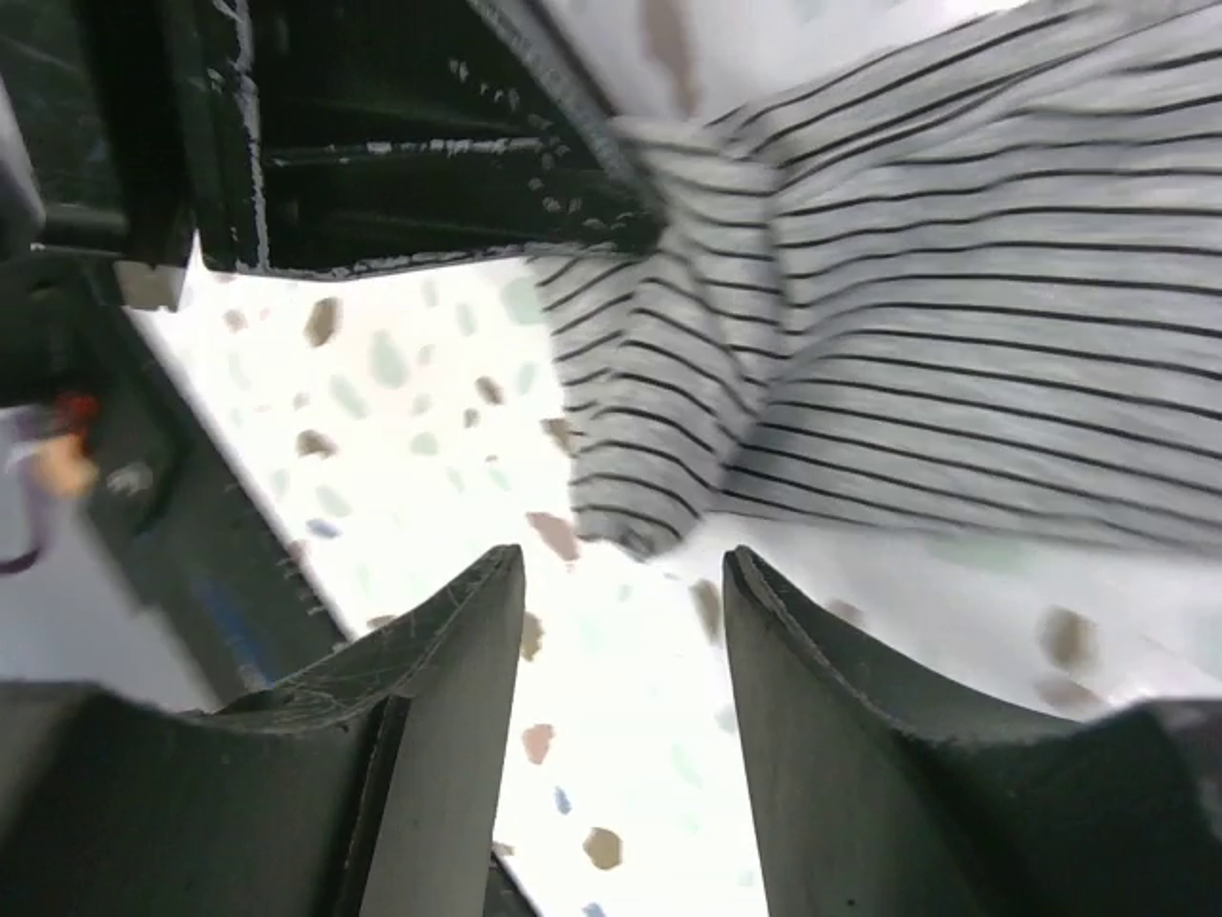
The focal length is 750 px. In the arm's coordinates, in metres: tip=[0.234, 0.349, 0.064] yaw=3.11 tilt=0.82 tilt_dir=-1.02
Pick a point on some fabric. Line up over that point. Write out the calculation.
Fabric: at (923, 306)
Where the gripper would land: (661, 537)
Error right in the image ≈ 0.046 m
Error up in the image ≈ 0.049 m
Image right, in the arm's axes = (cos(yaw), sin(yaw)) = (cos(3.11), sin(3.11)) = (-1.000, 0.032)
Image up, in the arm's axes = (-sin(yaw), cos(yaw)) = (-0.032, -1.000)
Move = error right * image right + error up * image up = 0.046 * (-1.000, 0.032) + 0.049 * (-0.032, -1.000) = (-0.048, -0.048) m
Goal = tip + move = (0.234, 0.349) + (-0.048, -0.048) = (0.186, 0.301) m
Length of the move = sqrt((-0.048)^2 + (-0.048)^2) = 0.068 m
Lined up already (within 0.02 m)? 0.068 >= 0.02, so no
